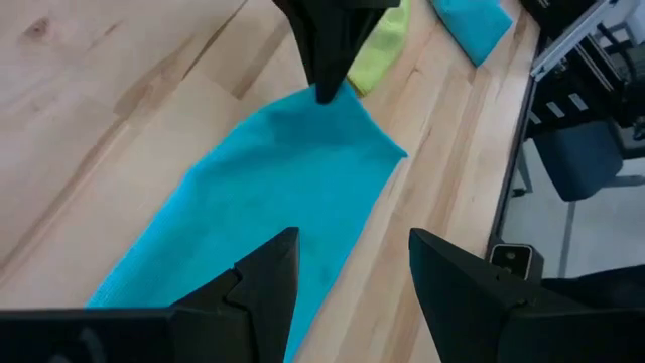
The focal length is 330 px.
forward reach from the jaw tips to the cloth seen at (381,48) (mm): 275
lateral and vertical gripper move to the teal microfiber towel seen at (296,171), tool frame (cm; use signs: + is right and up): [-3.5, -3.0]
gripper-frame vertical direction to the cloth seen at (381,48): up
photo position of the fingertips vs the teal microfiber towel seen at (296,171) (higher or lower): lower
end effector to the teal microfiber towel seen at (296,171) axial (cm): 17.0
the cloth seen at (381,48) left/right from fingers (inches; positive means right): 1.9
